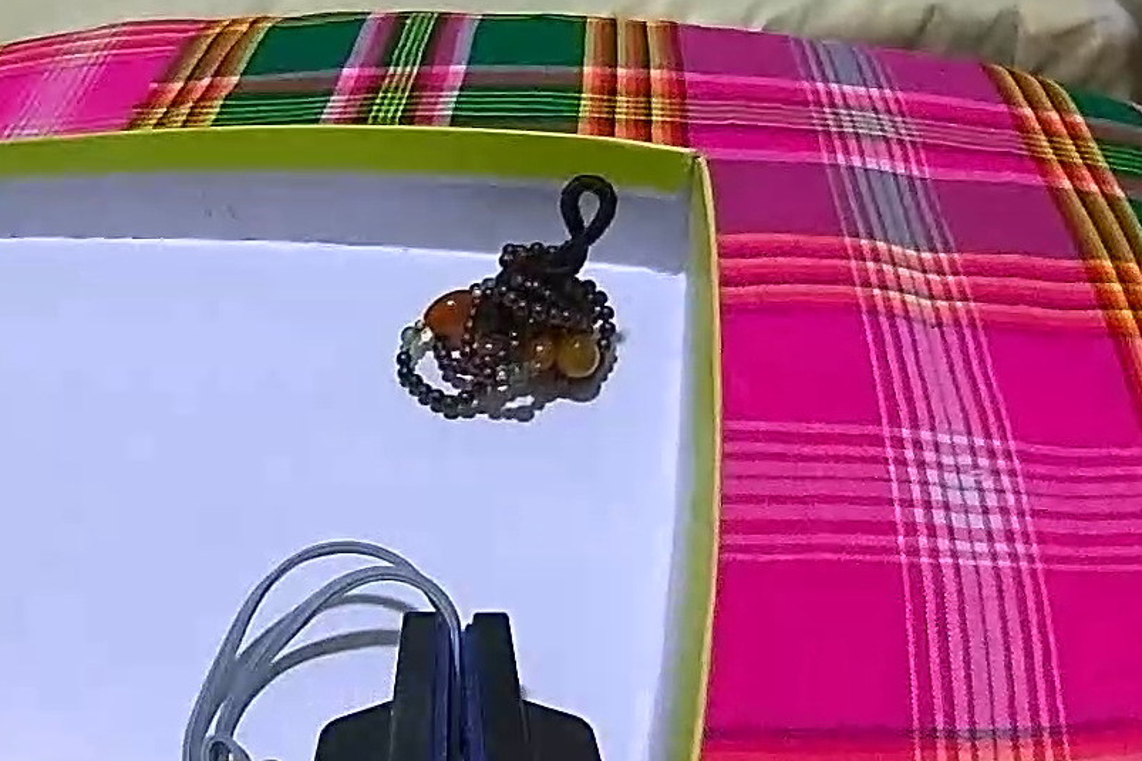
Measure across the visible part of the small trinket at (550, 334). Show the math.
Real size ~ 2.8 cm
Edge pixels: (496, 273), (592, 382)
Apparent size = sqrt((592 - 496)**2 + (382 - 273)**2) = 145 px
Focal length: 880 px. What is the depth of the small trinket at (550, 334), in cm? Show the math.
Distance from the camera = focal length * real size / apparent size = 880 * 2.8 / 145 = 17.0 cm
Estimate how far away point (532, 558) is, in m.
0.155
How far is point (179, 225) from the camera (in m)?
0.214
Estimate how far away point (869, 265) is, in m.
0.192
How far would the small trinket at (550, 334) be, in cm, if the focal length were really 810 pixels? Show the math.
Distance from the camera = focal length * real size / apparent size = 810 * 2.8 / 145 = 15.6 cm
